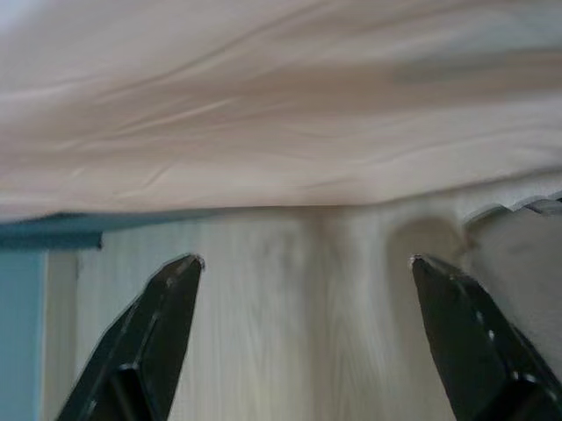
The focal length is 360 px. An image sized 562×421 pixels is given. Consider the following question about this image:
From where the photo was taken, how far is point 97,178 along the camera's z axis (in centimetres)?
26.8

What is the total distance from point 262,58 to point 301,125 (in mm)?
67

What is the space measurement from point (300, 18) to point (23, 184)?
26.7 cm

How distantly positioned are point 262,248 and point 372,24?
0.476m

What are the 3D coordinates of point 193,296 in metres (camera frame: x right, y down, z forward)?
(-0.026, 0.026, 0.104)

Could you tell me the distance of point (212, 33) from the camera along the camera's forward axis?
13.5 centimetres

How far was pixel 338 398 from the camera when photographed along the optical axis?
0.502 meters

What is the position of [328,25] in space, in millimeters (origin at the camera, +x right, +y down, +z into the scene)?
(17, -68, 132)

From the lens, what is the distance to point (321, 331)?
0.525 meters

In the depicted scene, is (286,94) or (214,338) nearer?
(286,94)

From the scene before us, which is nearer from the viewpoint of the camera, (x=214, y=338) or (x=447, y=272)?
(x=447, y=272)

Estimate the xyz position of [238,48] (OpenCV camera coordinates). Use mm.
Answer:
(-18, -64, 142)

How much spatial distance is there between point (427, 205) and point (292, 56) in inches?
15.53

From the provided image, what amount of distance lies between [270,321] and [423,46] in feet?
1.592

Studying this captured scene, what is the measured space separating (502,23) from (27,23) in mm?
181

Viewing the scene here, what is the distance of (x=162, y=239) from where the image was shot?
2.202 feet

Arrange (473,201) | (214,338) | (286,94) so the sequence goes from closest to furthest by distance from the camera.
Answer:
1. (286,94)
2. (473,201)
3. (214,338)

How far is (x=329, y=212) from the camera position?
543 mm

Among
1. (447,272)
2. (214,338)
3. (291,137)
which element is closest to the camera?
(447,272)

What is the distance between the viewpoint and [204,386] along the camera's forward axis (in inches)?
23.08

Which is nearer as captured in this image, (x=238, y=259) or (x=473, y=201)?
(x=473, y=201)

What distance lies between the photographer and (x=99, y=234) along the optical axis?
0.747m

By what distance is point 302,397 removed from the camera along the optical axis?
1.710 ft
